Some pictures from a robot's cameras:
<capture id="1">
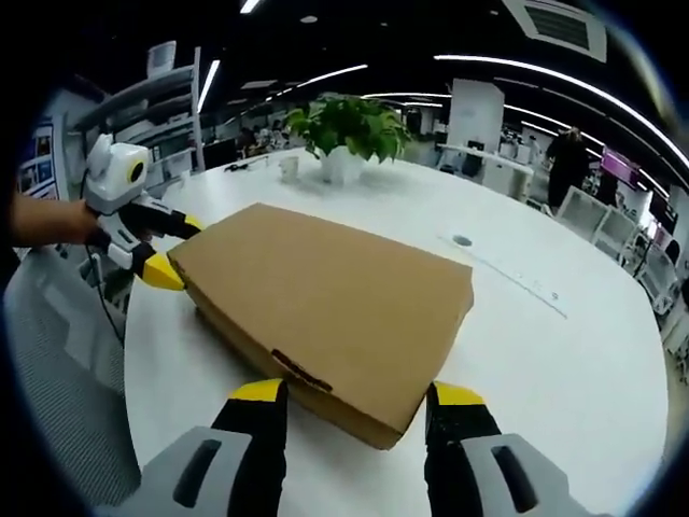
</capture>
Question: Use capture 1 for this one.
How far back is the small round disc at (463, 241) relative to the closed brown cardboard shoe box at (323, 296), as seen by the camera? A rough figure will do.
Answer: About 268 mm

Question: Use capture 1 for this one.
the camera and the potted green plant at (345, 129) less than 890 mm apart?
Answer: Yes

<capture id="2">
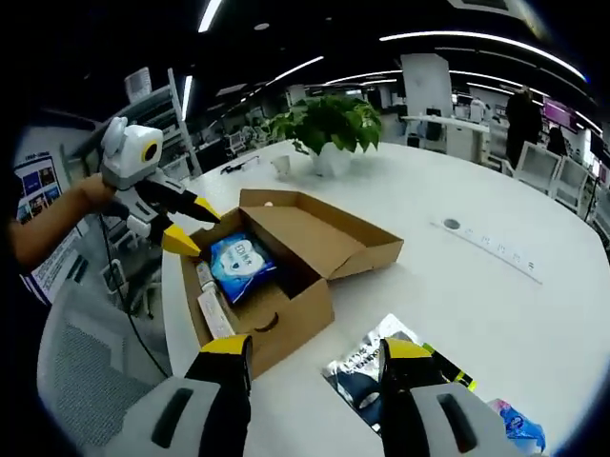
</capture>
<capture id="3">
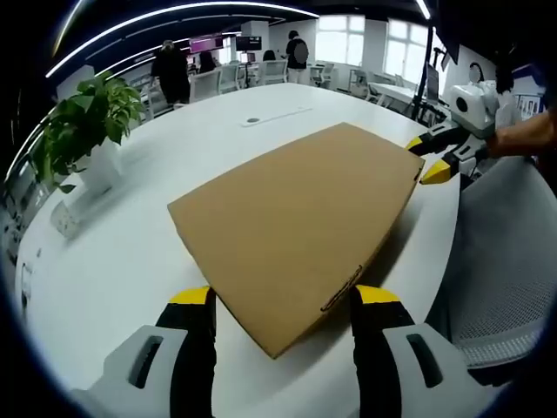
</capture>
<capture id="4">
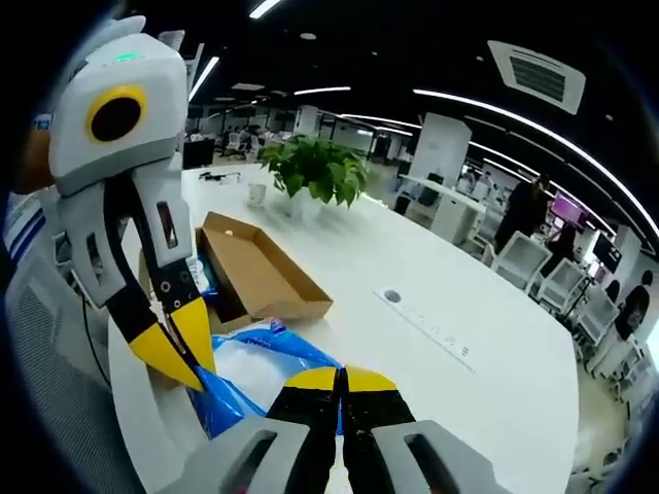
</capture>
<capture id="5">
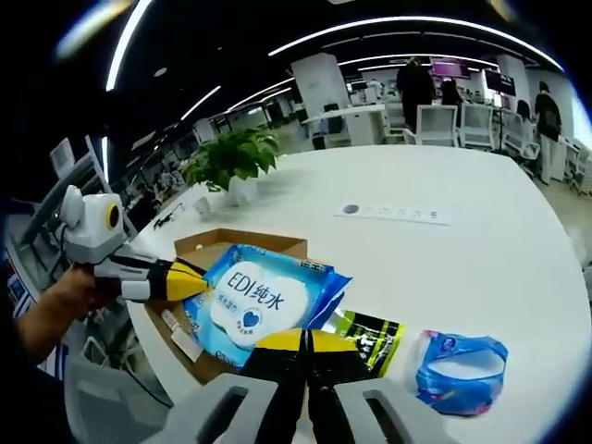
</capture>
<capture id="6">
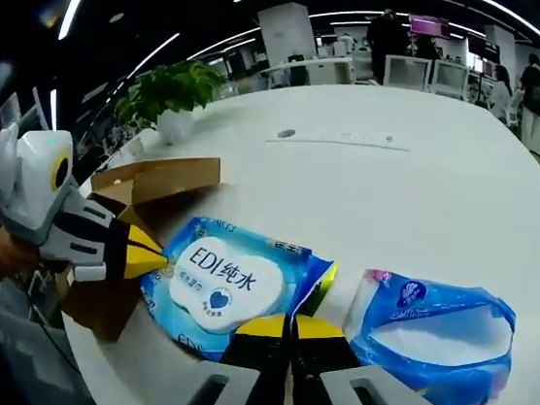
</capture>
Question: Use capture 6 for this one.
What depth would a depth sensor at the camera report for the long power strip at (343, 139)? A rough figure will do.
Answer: About 356 mm

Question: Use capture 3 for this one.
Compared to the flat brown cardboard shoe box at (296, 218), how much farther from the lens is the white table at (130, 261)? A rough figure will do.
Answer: About 64 mm

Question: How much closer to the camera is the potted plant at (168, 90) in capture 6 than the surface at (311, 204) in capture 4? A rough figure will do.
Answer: 207 mm

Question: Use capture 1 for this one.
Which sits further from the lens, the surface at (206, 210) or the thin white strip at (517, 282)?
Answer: The surface at (206, 210)

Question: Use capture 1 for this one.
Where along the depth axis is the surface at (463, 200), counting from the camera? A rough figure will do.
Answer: About 621 mm

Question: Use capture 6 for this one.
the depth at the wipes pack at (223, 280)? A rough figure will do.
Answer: About 146 mm

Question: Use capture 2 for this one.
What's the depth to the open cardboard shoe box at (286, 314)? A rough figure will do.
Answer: About 192 mm

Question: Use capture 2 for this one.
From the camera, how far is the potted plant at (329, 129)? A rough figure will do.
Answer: About 536 mm

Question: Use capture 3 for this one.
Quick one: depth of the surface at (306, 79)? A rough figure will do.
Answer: About 3279 mm

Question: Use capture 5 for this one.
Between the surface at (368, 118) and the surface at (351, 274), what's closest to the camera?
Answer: The surface at (351, 274)

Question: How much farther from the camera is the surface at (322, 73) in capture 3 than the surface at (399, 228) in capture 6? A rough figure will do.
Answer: 3491 mm

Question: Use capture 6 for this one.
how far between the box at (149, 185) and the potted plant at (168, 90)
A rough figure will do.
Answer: About 494 mm

